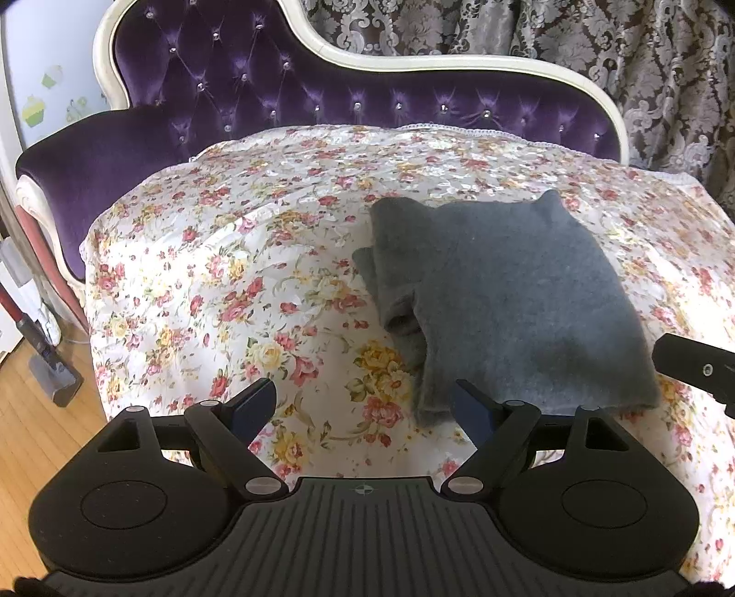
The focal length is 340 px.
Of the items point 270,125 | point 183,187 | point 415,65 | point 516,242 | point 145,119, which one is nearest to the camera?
point 516,242

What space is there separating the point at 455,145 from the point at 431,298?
18.04 inches

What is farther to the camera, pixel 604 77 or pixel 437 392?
pixel 604 77

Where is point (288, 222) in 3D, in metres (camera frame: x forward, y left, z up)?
(0.362, 0.082, 0.092)

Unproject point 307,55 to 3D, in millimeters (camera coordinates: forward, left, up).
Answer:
(595, 123, 548)

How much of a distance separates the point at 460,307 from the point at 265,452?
15.0 centimetres

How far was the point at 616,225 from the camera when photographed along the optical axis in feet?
1.169

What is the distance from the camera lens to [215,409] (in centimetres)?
9.5

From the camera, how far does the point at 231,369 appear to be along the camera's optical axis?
0.806ft

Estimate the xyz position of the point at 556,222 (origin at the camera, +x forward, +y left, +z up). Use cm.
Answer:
(28.9, -18.9, 8.1)

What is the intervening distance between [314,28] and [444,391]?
2.650 feet

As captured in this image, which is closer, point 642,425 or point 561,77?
point 642,425

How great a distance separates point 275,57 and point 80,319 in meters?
0.733

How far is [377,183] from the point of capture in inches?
16.90

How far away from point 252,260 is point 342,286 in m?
0.117

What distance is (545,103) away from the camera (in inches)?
22.35

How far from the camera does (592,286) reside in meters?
0.218

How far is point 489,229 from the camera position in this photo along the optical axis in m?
0.280

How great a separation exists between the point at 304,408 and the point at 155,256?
29.9cm

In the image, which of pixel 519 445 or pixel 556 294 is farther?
pixel 556 294

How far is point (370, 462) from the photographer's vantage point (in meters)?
0.184

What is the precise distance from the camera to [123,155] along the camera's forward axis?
1.542 feet

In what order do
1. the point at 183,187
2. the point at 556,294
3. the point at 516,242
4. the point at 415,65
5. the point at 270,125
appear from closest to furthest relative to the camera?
the point at 556,294
the point at 516,242
the point at 183,187
the point at 415,65
the point at 270,125
